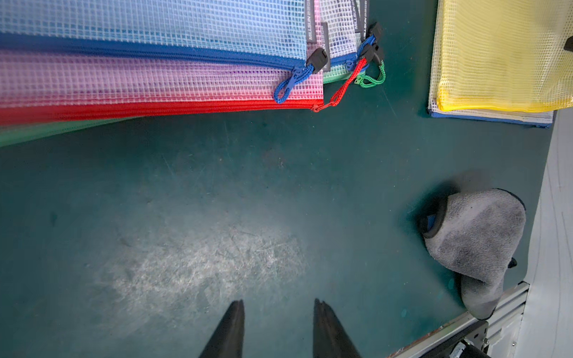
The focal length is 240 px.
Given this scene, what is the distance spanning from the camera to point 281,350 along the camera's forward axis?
23.0 cm

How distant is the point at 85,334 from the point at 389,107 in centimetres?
30.5

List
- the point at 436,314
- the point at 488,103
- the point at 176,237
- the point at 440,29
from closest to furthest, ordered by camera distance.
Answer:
1. the point at 176,237
2. the point at 440,29
3. the point at 488,103
4. the point at 436,314

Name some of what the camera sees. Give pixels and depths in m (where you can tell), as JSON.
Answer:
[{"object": "yellow mesh document bag", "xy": [512, 42]}, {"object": "grey cloth", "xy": [475, 234], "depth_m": 0.313}]

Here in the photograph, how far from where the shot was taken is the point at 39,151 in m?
0.129

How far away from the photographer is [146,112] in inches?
5.36

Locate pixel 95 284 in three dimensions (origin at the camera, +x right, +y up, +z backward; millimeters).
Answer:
(-123, -64, -150)

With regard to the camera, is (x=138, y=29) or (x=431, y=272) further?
(x=431, y=272)

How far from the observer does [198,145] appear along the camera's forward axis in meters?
0.168

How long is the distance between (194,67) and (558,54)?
552 mm

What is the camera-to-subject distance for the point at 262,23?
0.545 ft

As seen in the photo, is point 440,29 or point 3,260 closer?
point 3,260

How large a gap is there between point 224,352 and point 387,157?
239 millimetres

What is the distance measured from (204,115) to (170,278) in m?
0.114

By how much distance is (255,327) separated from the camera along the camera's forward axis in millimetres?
212

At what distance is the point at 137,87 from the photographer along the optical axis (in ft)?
0.450

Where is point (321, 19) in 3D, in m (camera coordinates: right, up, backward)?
(0.027, 0.116, -0.189)

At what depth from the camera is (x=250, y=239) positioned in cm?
19.7
